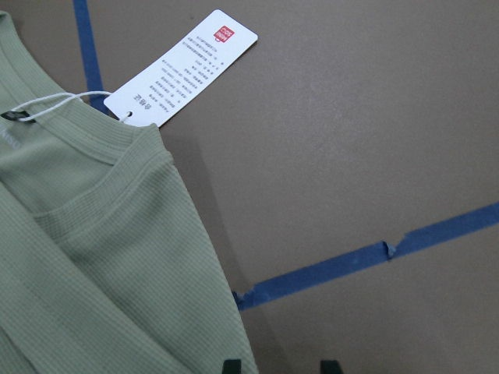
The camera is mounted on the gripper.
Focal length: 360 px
The tag seen at x=175, y=78 — real length?
1: 17.2 cm
2: 30.4 cm
3: 9.8 cm
3
